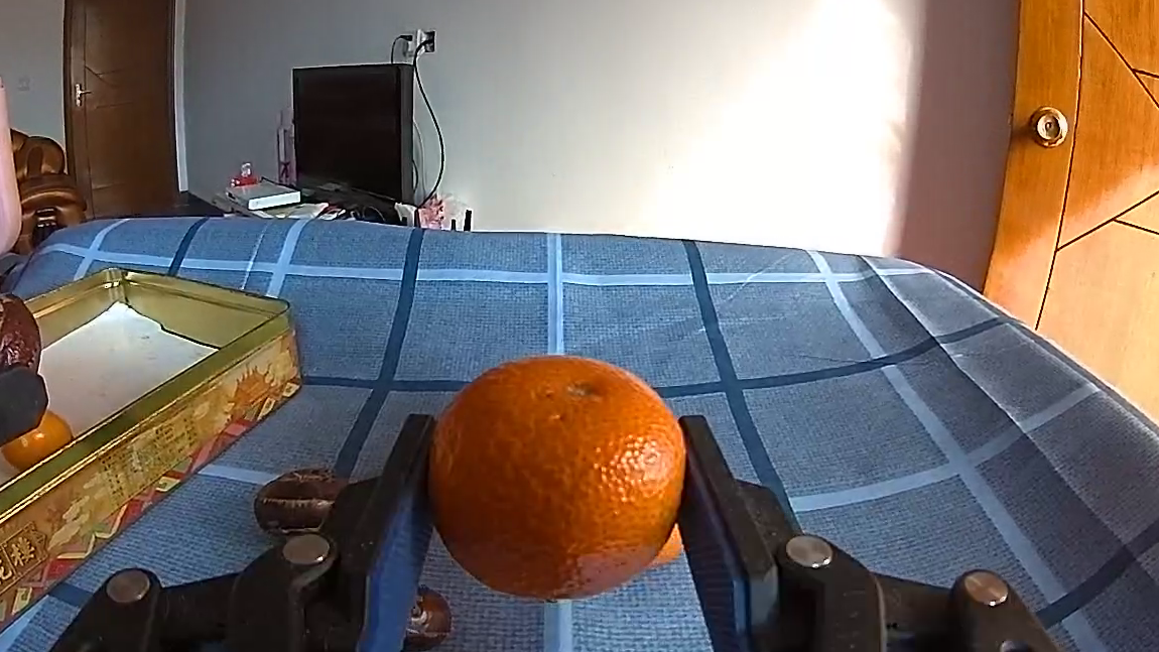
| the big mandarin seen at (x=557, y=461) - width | 42 mm. |
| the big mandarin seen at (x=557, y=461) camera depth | 92 mm. |
